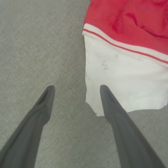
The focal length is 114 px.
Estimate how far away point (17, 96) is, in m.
0.19
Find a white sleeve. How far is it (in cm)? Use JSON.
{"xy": [126, 86], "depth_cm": 16.5}
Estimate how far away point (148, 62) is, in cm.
16.3
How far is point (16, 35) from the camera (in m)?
0.21
